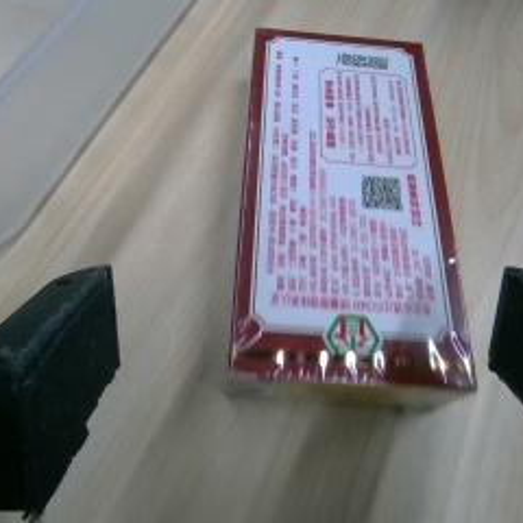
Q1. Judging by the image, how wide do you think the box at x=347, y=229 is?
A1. That'd be about 5.8cm.

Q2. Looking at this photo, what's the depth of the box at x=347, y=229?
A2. It's roughly 12.7cm from the lens.

